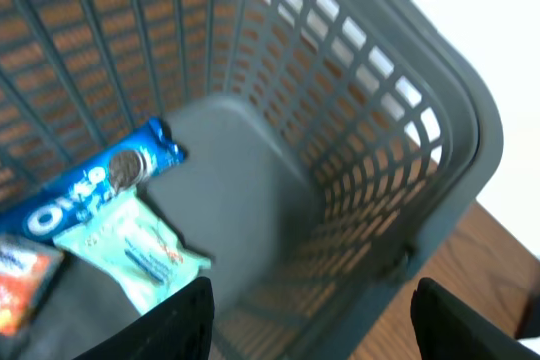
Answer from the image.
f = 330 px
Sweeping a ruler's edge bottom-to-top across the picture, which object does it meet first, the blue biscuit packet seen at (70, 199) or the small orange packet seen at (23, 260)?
the small orange packet
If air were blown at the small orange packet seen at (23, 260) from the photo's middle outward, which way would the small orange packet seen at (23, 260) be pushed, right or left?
left
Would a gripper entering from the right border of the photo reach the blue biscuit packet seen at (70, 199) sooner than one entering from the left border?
no
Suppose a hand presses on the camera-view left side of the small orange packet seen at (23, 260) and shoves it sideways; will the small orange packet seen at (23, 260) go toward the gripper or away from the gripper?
toward the gripper
